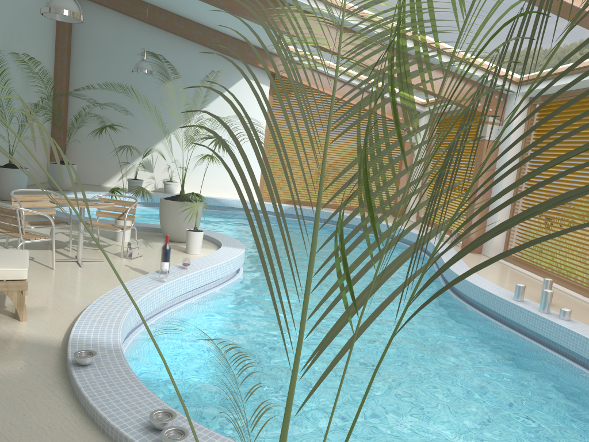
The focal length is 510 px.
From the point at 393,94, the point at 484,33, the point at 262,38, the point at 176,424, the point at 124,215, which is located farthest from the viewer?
the point at 484,33

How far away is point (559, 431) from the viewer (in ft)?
12.5

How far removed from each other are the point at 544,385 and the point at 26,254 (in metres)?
4.78

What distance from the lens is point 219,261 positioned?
654 cm

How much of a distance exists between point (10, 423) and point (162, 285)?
2555mm

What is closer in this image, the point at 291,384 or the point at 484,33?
the point at 291,384

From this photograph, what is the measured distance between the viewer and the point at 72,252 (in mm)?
6450

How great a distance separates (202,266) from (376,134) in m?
5.89

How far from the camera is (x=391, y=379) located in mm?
4386

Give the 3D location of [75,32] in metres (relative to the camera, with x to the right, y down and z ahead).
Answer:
(-5.88, -5.05, 13.67)

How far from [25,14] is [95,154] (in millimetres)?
3906

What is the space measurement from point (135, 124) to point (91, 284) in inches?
385

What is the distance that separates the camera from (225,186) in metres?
14.6

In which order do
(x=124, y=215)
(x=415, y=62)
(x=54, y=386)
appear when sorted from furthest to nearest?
(x=124, y=215), (x=54, y=386), (x=415, y=62)

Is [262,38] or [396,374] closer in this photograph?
[396,374]

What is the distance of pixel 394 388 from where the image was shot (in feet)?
13.8

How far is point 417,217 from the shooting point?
1450 centimetres

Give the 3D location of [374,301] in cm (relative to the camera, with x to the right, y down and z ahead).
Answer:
(106, 106, 675)

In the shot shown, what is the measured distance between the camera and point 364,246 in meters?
10.9

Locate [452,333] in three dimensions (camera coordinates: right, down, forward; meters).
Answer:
(1.80, 1.28, 5.80)

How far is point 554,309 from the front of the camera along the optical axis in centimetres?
633

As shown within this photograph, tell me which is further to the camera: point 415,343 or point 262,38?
point 262,38

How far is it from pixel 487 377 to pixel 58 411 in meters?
3.59
